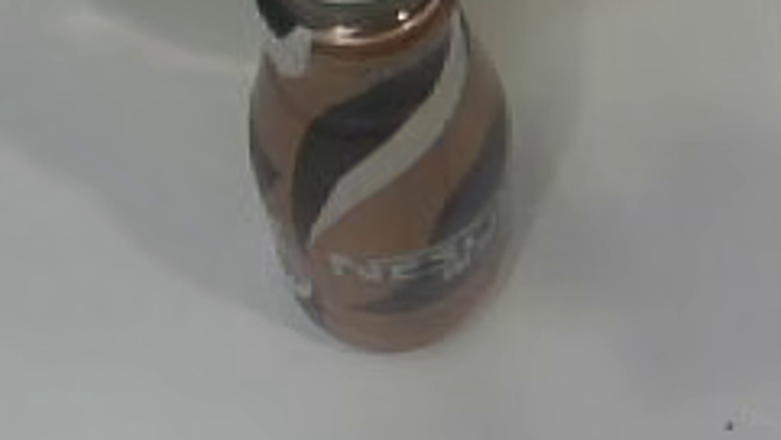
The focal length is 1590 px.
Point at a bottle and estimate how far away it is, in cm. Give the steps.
Location: (374, 108)
Endpoints: (259, 69), (489, 66)
Span in pixels = √((489 − 259)² + (69 − 66)²) = 230 px
True span ≈ 4.7 cm
Depth = focal length × true span ÷ span in pixels = 1590 × 4.7 ÷ 230 = 32.5 cm
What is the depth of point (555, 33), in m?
0.430
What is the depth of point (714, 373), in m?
0.402
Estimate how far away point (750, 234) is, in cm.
41.2
